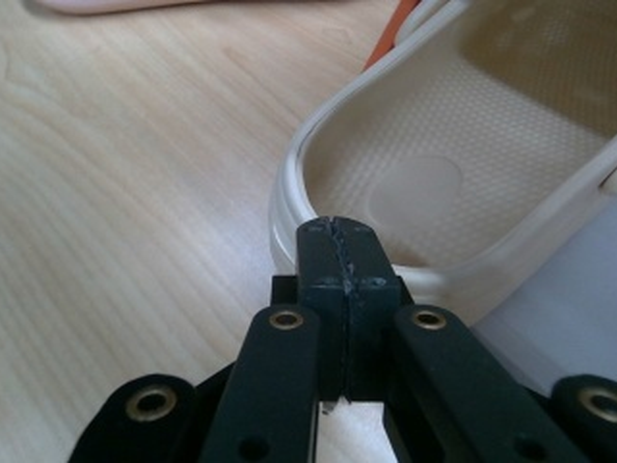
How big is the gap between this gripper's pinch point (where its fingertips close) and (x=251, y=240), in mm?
76

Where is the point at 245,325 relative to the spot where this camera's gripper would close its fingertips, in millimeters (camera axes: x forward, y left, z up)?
(50, 30, -30)

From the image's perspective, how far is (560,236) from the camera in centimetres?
13.2

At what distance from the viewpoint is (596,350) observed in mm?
150

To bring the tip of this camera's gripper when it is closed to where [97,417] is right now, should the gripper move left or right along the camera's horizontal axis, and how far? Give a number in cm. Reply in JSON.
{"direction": "left", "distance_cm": 3.3}

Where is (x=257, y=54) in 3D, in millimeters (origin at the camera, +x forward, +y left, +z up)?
(247, 30, 105)

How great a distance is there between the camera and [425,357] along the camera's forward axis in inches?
2.52

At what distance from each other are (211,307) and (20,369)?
7.4 centimetres

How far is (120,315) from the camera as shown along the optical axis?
16.5 centimetres

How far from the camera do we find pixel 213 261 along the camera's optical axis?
177 mm

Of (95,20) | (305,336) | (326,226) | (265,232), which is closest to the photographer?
(305,336)

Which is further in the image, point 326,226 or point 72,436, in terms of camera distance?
point 72,436

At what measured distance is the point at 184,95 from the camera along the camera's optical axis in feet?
0.752

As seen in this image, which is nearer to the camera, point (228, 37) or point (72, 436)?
point (72, 436)

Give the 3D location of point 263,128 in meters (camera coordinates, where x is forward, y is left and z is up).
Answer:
(0.216, 0.024, 0.053)

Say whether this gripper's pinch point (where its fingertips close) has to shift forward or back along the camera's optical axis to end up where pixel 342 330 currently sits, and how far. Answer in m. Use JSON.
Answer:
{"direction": "back", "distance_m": 0.032}

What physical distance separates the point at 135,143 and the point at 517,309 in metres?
0.189

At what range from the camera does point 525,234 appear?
0.356 feet

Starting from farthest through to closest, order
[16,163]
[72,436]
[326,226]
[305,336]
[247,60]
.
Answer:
[247,60] > [16,163] > [72,436] > [326,226] > [305,336]

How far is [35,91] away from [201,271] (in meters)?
0.157

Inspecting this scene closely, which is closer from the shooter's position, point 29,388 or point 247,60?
point 29,388

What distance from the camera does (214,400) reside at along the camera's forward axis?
0.064 m

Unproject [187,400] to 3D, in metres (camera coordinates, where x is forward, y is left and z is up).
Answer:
(0.057, 0.017, -0.023)

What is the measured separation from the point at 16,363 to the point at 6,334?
0.014 meters

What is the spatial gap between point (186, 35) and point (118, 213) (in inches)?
5.20

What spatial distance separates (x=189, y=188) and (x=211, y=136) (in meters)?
0.034

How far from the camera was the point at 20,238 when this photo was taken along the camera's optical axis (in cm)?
18.3
